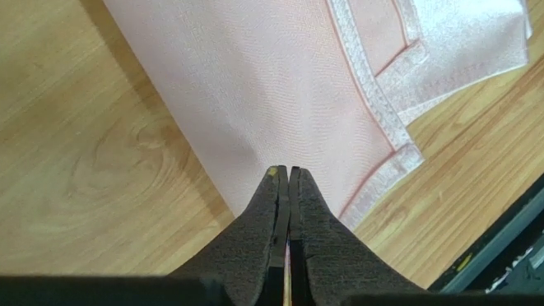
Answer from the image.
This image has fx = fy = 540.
Input: How far does the spot at pixel (398,100) lie from the point of view of this shot?
A: 2.9 centimeters
B: 5.7 centimeters
C: 21.5 centimeters
D: 11.0 centimeters
Output: C
Input: How far is the spot at pixel (336,129) away from the spot at pixel (509,15)?
A: 9.5 centimeters
B: 2.4 centimeters
C: 4.8 centimeters
D: 1.2 centimeters
Output: A
Input: Does the spot at pixel (444,181) appear deeper in the image than the spot at pixel (336,129)?
A: Yes
B: No
Output: A
